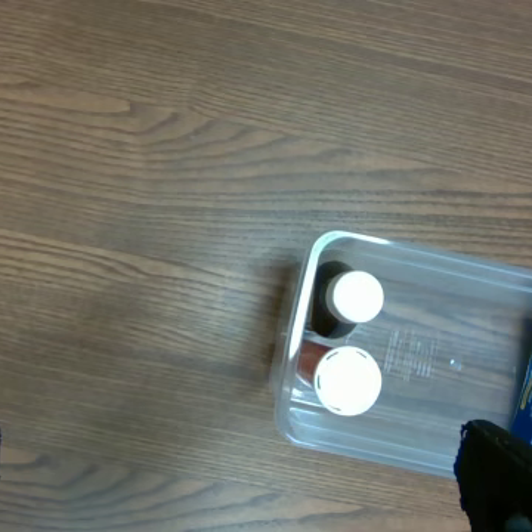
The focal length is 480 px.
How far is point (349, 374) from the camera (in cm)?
24.0
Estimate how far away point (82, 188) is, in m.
0.380
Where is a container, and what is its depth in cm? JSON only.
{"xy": [447, 339], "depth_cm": 39.3}
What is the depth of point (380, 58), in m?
0.411
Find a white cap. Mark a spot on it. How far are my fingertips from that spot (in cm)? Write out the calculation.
Where the fingertips would meet: at (221, 437), depth ≈ 9.5 cm
White cap: at (348, 376), depth ≈ 24.0 cm
Ahead = object depth - fingertip depth = 24.0 - 9.5 = 14.5 cm
Right of the fingertips ≈ 6.2 cm
Down from the fingertips ≈ 2.1 cm
Distance = √(ahead² + right² + down²) = √(14.5² + 6.2² + 2.1²) = 15.9 cm
